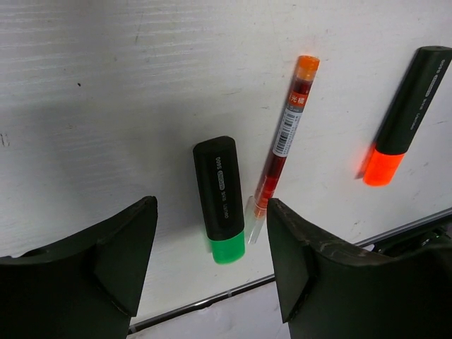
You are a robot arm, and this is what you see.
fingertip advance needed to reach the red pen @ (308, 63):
5.0 centimeters
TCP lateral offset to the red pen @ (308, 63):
5.0 centimeters right
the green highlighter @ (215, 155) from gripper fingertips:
2.6 centimeters
